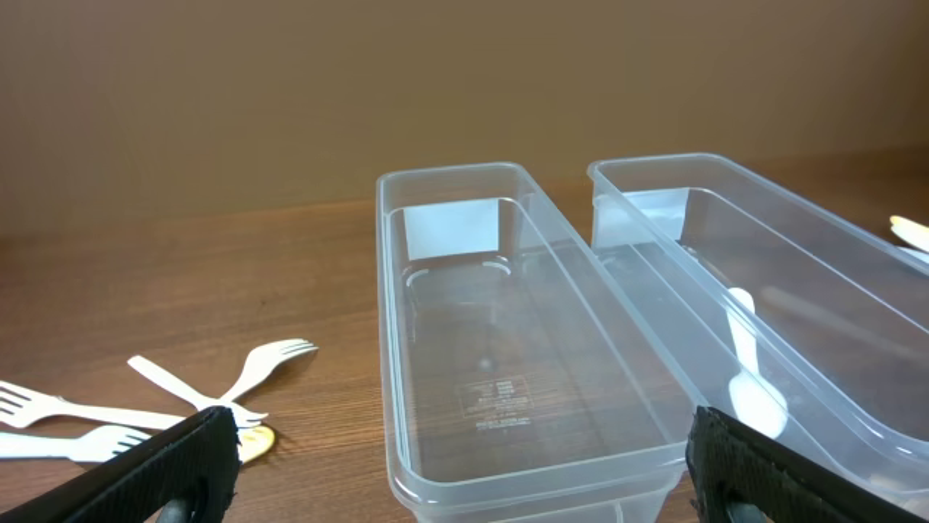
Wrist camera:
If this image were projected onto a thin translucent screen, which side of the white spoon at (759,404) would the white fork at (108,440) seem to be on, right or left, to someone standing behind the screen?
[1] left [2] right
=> [2] right
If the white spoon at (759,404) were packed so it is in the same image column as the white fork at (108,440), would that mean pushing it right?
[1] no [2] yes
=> [1] no
